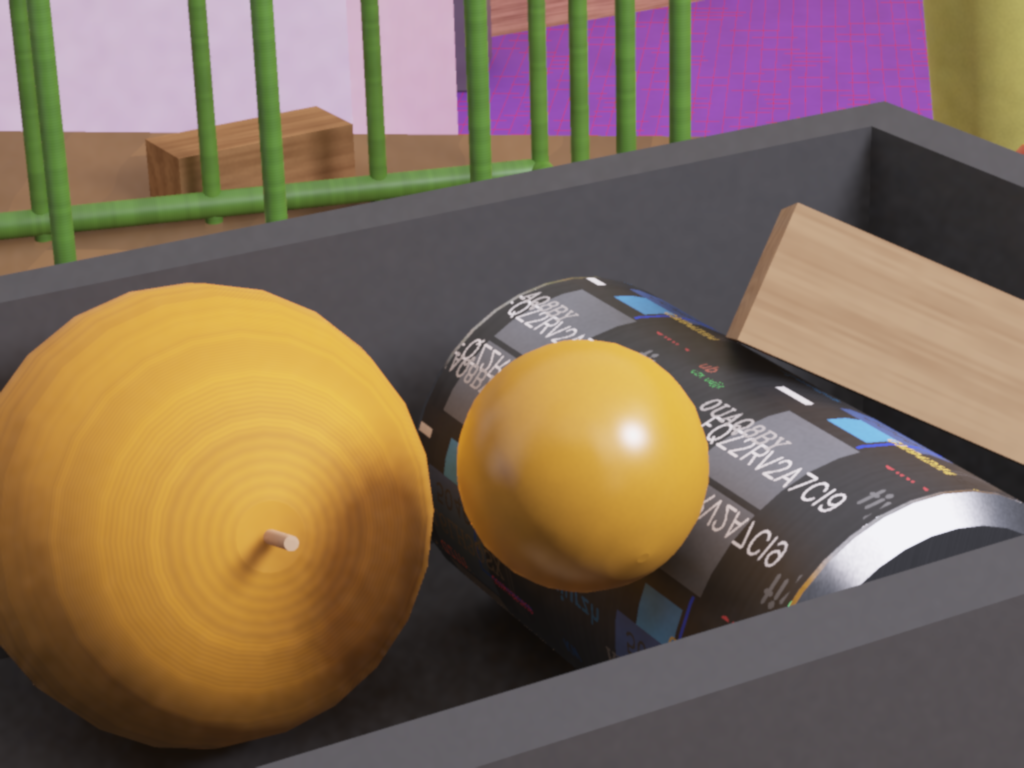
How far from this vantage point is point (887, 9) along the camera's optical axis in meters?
3.772

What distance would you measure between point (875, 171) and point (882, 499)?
0.173 meters

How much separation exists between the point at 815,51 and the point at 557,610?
321.0cm

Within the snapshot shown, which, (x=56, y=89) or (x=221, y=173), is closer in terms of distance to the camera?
(x=56, y=89)

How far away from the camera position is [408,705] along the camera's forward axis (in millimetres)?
451

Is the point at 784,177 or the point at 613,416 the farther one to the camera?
the point at 784,177

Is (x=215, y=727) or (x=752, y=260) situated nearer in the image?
(x=215, y=727)

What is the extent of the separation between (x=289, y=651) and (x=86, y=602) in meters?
0.034

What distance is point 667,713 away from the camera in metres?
0.308

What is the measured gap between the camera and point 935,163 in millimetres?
515

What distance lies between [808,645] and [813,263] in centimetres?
11.2

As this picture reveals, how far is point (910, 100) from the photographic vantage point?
331.6 centimetres

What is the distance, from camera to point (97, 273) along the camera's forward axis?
460 mm

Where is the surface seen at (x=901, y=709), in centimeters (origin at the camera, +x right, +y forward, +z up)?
(5.2, 32.8, -4.4)

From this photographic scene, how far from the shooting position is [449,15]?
2390mm

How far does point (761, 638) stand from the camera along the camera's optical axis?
0.323 meters

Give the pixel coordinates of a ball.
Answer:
(582, 466)

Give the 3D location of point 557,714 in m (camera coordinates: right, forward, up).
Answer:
(0.006, 0.306, -0.041)
